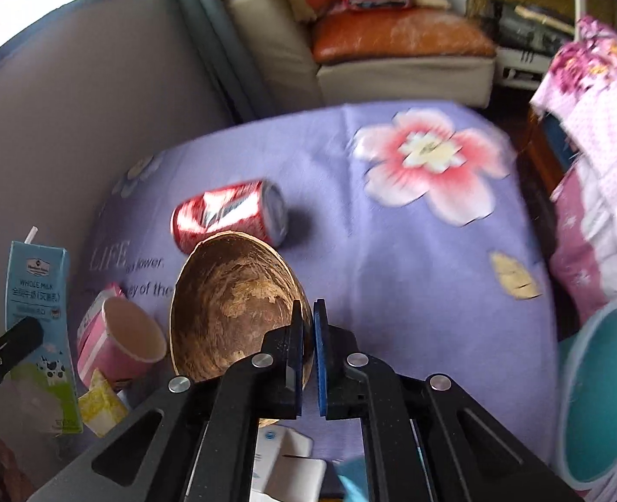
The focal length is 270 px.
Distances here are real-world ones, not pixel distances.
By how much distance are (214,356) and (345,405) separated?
0.12 meters

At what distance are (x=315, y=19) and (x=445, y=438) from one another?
4.038 ft

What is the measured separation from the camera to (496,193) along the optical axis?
0.19 metres

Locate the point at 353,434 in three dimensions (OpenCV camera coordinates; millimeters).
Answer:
(30, 125, 149)

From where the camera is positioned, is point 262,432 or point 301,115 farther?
point 301,115

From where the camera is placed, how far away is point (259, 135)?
12.70 inches

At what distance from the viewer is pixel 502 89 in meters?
0.82

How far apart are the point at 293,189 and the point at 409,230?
0.396 feet

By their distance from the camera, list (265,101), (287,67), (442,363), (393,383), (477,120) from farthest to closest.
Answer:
(265,101), (287,67), (477,120), (442,363), (393,383)

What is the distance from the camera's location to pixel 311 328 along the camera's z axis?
11.3 centimetres

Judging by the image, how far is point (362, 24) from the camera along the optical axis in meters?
0.67

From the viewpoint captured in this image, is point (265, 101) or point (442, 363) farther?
point (265, 101)

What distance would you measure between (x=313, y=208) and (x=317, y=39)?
82.2cm

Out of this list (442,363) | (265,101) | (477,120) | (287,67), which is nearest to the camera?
(442,363)

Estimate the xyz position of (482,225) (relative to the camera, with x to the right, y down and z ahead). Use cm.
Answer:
(14.3, -1.9, 18.5)

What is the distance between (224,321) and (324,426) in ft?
0.33

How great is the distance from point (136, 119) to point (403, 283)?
2.183 feet

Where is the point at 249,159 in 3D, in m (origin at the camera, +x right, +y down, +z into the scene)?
(-0.072, -0.111, 0.305)

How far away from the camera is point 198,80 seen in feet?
2.38

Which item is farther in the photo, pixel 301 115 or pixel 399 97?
pixel 399 97

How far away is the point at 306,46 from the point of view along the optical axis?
0.67 metres

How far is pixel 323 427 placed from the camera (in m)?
0.16

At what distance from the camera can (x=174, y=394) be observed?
0.198ft
